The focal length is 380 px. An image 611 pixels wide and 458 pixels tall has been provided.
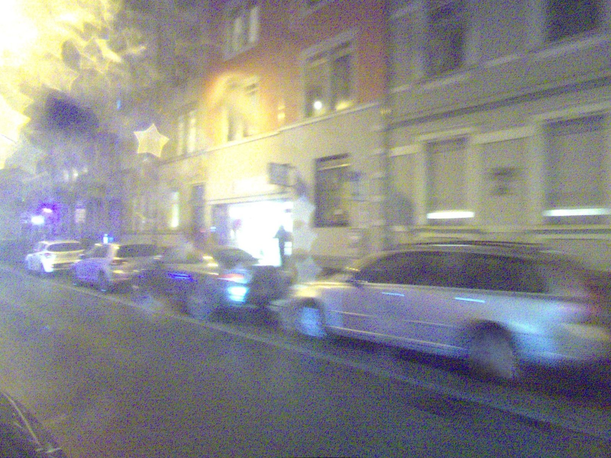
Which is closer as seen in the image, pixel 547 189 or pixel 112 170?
pixel 547 189

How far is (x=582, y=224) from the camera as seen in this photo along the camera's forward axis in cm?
693

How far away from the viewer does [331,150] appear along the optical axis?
444 inches

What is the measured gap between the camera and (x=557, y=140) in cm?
744

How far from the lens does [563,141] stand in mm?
7360

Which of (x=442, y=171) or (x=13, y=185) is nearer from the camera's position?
(x=442, y=171)

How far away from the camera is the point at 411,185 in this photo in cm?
954

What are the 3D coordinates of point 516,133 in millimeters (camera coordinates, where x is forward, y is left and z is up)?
(7790, -4440, 1947)

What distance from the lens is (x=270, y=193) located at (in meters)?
13.4

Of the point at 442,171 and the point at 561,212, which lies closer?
the point at 561,212

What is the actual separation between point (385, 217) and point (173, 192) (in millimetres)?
12500

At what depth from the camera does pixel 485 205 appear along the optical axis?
820 cm

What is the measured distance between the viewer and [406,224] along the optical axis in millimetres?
9617

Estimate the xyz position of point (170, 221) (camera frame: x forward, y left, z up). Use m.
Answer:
(18.94, 6.54, 0.36)

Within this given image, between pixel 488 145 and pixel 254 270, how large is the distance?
5.68 metres

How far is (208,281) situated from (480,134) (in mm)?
6551

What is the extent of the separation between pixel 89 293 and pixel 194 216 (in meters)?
6.69

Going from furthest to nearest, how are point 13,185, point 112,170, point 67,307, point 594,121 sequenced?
point 13,185 → point 112,170 → point 67,307 → point 594,121

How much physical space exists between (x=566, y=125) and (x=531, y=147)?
0.72 metres

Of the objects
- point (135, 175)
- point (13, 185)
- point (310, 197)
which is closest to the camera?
point (310, 197)

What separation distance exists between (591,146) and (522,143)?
119 centimetres

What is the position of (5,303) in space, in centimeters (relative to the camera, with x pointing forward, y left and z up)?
(928, 701, -170)

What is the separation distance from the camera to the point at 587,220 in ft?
23.1
